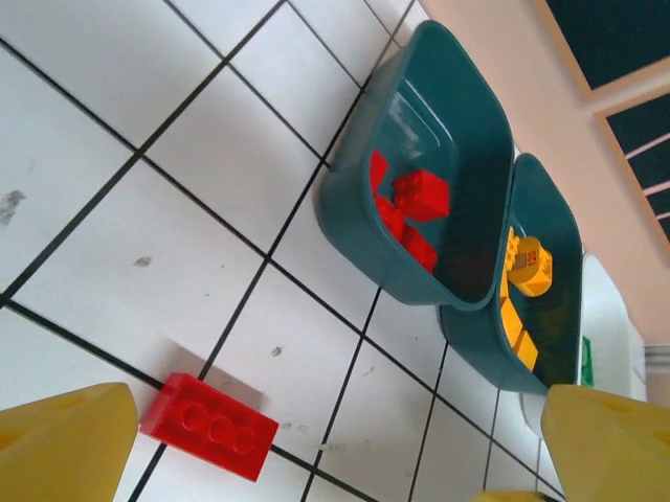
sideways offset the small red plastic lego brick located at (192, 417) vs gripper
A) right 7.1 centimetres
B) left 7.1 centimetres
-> B) left 7.1 centimetres
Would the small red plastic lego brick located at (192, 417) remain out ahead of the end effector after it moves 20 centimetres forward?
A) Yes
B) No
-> B) No
